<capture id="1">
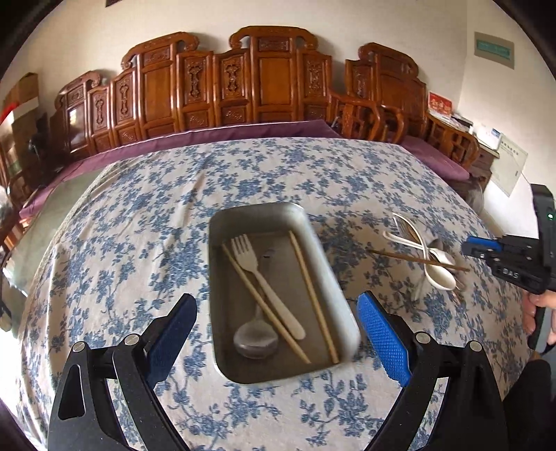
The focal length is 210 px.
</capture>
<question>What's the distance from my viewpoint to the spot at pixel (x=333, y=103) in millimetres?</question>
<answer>1043</answer>
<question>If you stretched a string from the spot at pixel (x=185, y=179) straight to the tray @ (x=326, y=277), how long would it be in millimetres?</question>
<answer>372</answer>
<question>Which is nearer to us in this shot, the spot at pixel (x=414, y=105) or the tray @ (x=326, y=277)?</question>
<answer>tray @ (x=326, y=277)</answer>
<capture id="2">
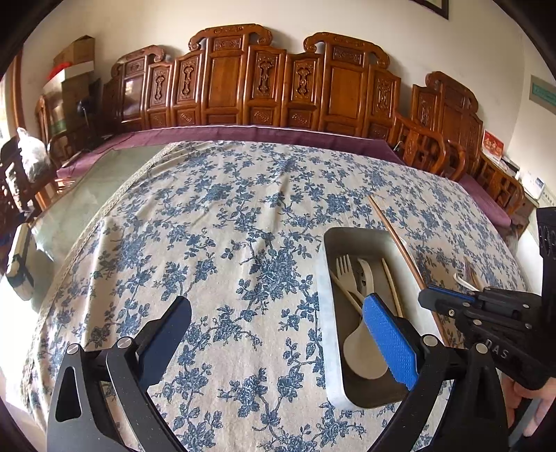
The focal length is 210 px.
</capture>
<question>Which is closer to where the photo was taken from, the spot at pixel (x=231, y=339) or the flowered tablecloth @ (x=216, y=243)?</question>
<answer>spot at pixel (x=231, y=339)</answer>
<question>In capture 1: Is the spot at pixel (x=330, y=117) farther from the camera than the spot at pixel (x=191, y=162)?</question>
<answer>Yes.</answer>
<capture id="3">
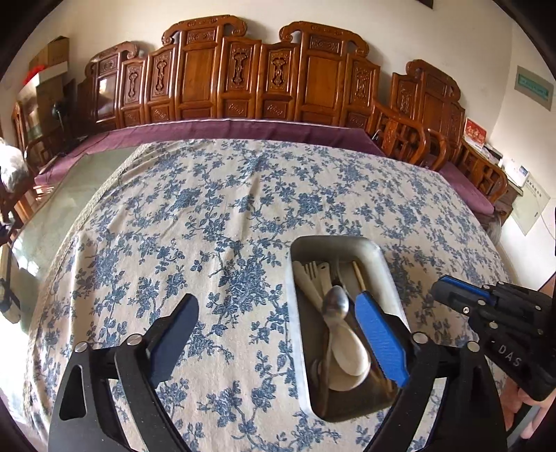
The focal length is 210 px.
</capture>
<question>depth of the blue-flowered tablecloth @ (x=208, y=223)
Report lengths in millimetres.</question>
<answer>334</answer>
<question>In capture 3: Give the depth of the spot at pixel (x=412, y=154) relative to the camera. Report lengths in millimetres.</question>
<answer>743</answer>
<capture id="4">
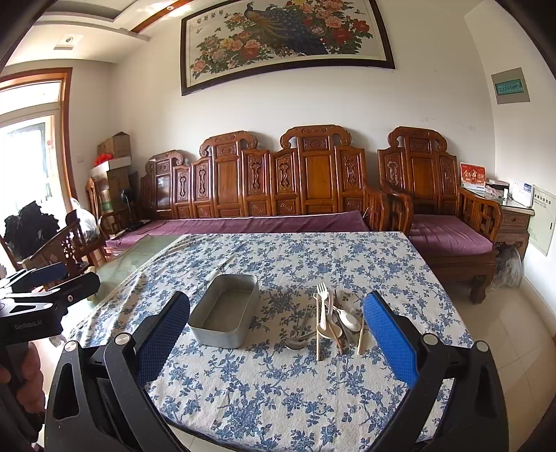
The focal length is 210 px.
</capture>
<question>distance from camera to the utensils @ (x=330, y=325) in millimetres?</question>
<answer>404</answer>
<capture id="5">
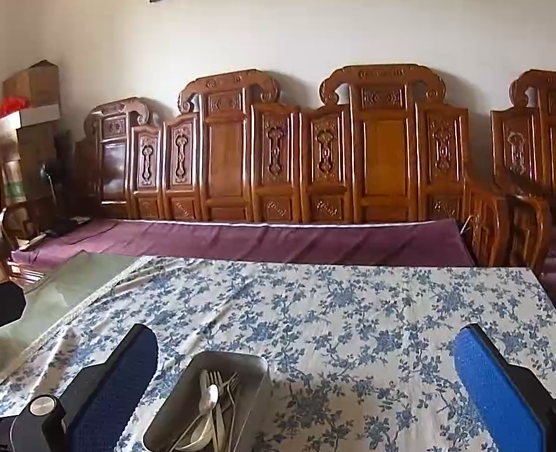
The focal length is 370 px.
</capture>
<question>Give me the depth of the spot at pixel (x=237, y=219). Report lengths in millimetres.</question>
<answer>1661</answer>
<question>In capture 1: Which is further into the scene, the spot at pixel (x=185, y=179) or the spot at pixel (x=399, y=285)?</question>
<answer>spot at pixel (x=185, y=179)</answer>
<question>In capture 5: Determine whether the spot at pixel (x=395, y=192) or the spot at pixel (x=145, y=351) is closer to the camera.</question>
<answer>spot at pixel (x=145, y=351)</answer>
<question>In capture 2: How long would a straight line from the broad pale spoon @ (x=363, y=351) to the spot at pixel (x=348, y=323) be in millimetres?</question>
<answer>43</answer>
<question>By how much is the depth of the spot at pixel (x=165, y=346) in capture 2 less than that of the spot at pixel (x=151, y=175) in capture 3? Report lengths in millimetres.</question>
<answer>344</answer>
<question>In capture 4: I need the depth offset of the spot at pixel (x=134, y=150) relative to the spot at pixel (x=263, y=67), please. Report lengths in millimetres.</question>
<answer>529</answer>
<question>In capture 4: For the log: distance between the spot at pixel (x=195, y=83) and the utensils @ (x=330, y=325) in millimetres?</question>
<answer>2022</answer>
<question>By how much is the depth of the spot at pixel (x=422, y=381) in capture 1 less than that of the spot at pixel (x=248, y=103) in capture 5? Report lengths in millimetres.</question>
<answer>1533</answer>
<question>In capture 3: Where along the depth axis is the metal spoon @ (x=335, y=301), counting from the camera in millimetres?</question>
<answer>221</answer>
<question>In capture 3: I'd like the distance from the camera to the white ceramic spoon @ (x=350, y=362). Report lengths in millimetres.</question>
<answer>184</answer>
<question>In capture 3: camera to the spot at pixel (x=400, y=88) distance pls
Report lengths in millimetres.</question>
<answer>928</answer>
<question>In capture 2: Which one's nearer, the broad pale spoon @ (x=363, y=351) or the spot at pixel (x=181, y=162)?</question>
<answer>broad pale spoon @ (x=363, y=351)</answer>
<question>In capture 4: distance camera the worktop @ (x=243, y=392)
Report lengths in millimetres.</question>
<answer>294</answer>
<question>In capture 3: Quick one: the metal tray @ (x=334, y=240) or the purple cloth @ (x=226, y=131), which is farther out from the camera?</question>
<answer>purple cloth</answer>
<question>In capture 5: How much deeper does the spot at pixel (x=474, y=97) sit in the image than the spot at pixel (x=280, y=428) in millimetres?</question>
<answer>853</answer>
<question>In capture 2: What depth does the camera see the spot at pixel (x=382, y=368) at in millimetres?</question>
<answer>169</answer>
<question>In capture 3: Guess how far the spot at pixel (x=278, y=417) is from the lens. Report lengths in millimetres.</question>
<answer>160</answer>
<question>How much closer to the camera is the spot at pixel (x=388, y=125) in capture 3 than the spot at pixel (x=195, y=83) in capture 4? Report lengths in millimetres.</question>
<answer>572</answer>
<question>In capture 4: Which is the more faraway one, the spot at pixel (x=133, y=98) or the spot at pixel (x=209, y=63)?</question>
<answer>spot at pixel (x=133, y=98)</answer>
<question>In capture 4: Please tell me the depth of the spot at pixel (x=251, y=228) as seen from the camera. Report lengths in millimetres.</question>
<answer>1371</answer>
